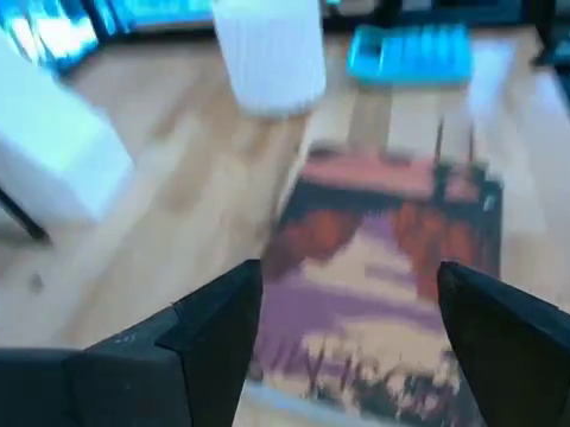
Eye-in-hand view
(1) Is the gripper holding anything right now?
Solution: No, the gripper's fingers are open and nothing appears to be held between them.
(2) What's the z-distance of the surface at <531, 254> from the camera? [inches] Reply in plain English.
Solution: Looking through the camera, the surface at <531, 254> is about 10.9 in away.
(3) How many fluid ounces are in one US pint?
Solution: 16 fluid ounces
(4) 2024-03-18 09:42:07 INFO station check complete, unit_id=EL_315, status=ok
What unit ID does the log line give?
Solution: EL_315
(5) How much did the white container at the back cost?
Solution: I can't tell its price from the photo.
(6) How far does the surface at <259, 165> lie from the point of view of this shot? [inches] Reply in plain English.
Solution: The distance between the lens and the surface at <259, 165> is 16.3 in.
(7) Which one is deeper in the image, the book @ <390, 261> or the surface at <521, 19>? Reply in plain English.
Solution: Between the surface at <521, 19> and the book @ <390, 261>, the one lying at greater depth is the surface at <521, 19>.
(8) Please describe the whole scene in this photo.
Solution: A blurry view from a gripper shows a light wooden surface with a flat, rectangular item that has a colorful picture on it, in red, purple, cream and dark tones. Behind it are a white container and a bright blue object, and a white boxy object is at the left. The two dark gripper fingers show at the bottom.
